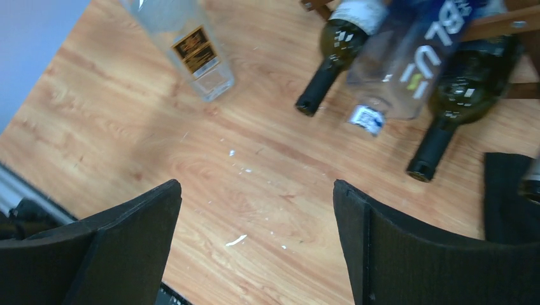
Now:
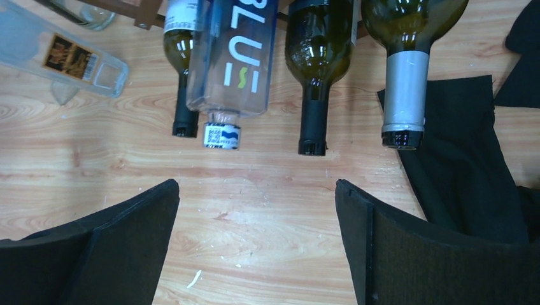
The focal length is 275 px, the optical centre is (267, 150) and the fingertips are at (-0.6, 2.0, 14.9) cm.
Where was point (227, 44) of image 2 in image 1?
[415, 49]
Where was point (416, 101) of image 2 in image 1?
out of view
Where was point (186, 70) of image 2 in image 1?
[336, 57]
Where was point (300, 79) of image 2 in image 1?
[434, 108]
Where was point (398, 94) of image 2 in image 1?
out of view
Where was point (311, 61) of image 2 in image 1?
[454, 98]
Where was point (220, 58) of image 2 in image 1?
[405, 57]
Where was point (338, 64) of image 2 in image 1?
[478, 110]
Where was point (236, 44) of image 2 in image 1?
[422, 52]
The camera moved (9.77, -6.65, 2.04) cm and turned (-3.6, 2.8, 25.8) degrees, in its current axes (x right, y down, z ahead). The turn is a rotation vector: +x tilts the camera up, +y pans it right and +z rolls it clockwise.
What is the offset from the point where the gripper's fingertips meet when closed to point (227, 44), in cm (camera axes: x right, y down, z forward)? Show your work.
Match in image 1: (415, 49)
Lens distortion: small
With the camera's turn undone = (415, 49) rotated by (3.6, -2.8, -25.8) degrees = (340, -21)
Shift in x = 340 - 227 = 113 px
Pixels from centre = 340 - 267 = 73 px
Depth = (focal length · move right - pixels from centre · move ahead) / shift = (275 · 9.77 - 73 · 2.04) / 113 = (2686.75 - 148.92) / 113 = 2537.83 / 113 = 22.5 cm
Right of the camera = (x - centre x) · depth / focal length = (227 - 267) · 22.5 / 275 = -3.3 cm
Down from the camera = (y - centre y) · depth / focal length = (44 - 150) · 22.5 / 275 = -8.7 cm
From the fingertips = (right, down, depth) - fingertips = (-3.3, -8.7, 22.5) - (-0.6, 2.0, 14.9) = (-2.7, -10.7, 7.6) cm
Between the fingers? no
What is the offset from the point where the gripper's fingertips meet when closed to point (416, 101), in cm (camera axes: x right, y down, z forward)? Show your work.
Match in image 1: out of view, so can't triangulate
Depth by eye ≈ 19.2 cm
Right of the camera = (x - centre x) · depth / focal length = (416 - 267) · 19.2 / 275 = 10.4 cm
Down from the camera = (y - centre y) · depth / focal length = (101 - 150) · 19.2 / 275 = -3.4 cm
From the fingertips = (right, down, depth) - fingertips = (10.4, -3.4, 19.2) - (-0.6, 2.0, 14.9) = (11.0, -5.4, 4.3) cm
Between the fingers? no
